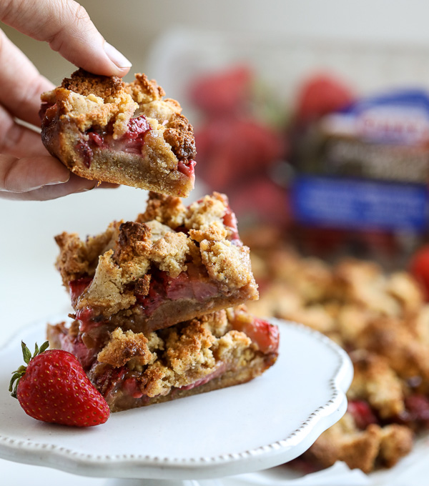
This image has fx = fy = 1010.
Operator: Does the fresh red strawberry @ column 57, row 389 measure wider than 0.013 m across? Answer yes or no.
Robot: Yes
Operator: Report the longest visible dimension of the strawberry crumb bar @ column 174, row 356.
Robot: 0.082 m
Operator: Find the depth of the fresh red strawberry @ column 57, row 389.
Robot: 0.342 m
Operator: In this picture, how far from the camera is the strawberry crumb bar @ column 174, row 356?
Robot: 0.365 m
